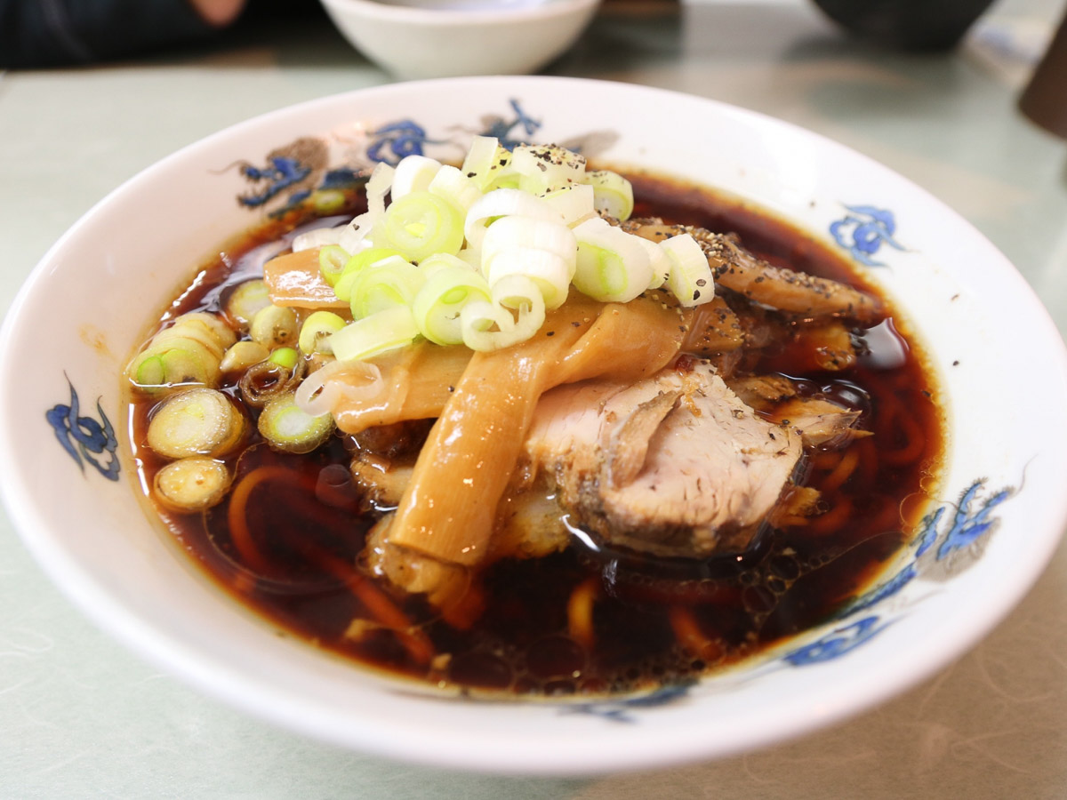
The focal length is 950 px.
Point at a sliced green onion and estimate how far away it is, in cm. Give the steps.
Position in the image: (503, 209)
Edges: (463, 223), (546, 203)
Size in pixels = sqrt((546 - 463)**2 + (223 - 203)**2) = 85 px
Real size ~ 1.7 cm
Distance from the camera = focal length * real size / size in pixels = 950 * 1.7 / 85 = 19.0 cm
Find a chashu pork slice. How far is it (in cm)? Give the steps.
Position in the image: (663, 460)
Edges: (527, 438), (788, 481)
Size in pixels = sqrt((788 - 527)**2 + (481 - 438)**2) = 265 px
Real size ~ 5.0 cm
Distance from the camera = focal length * real size / size in pixels = 950 * 5.0 / 265 = 17.9 cm
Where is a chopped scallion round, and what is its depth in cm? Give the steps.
Position in the image: (196, 425)
Edges: (148, 432), (244, 417)
Size in pixels = sqrt((244 - 148)**2 + (432 - 417)**2) = 97 px
Real size ~ 2.0 cm
Distance from the camera = focal length * real size / size in pixels = 950 * 2.0 / 97 = 19.6 cm
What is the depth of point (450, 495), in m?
0.17
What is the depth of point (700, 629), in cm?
16.7
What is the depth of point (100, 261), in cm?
20.1
